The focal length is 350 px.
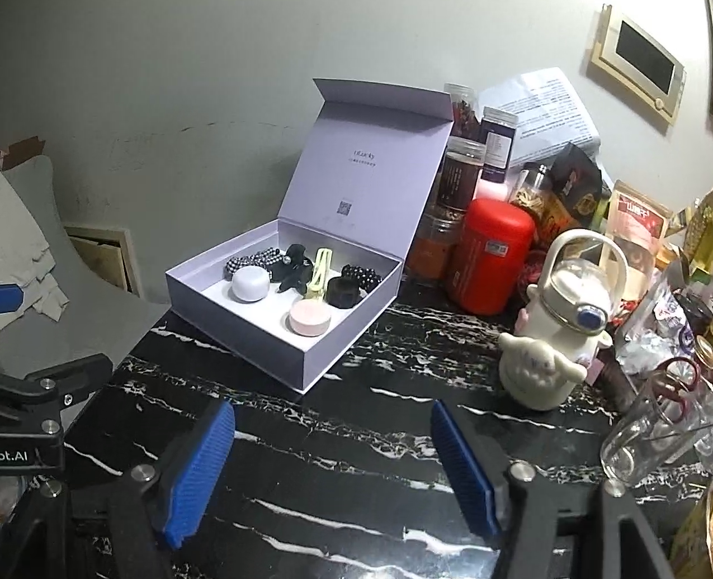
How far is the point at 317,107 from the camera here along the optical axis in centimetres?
59.1

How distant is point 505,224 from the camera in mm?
415

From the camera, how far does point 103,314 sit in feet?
2.44

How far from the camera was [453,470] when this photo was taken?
91 millimetres

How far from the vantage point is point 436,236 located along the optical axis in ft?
1.64

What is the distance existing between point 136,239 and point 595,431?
1.09 m

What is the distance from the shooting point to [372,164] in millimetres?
491

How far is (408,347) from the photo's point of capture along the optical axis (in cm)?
41.3

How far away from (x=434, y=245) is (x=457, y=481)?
1.469 ft

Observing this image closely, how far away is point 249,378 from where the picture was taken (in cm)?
33.9

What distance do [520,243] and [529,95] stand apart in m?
0.30

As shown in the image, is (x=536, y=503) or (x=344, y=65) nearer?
(x=536, y=503)

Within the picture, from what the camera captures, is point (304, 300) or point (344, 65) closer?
point (304, 300)

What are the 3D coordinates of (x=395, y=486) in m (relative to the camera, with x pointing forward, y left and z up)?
(0.258, -0.036, -0.167)

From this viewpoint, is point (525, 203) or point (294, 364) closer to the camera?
point (294, 364)

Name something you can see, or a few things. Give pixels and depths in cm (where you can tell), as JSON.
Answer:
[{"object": "pale lilac box", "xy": [273, 352], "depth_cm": 32.8}, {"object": "glass", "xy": [658, 422]}]

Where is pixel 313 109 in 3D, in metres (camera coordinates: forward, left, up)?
(0.593, 0.076, 0.349)

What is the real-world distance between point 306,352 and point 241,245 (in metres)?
0.25
